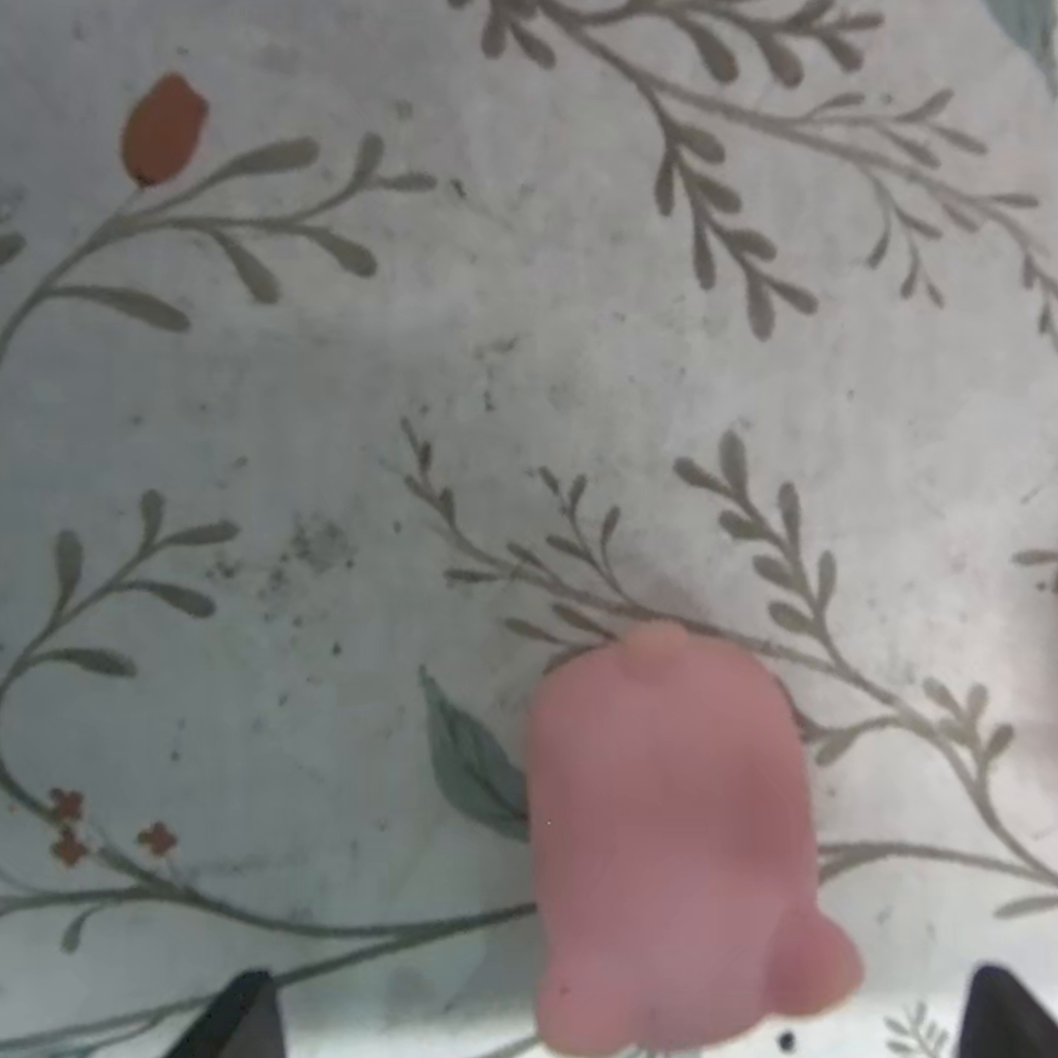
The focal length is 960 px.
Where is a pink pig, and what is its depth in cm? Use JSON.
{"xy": [687, 931], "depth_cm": 9.6}
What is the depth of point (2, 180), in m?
0.103
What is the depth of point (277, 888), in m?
0.118
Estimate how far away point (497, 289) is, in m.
0.109
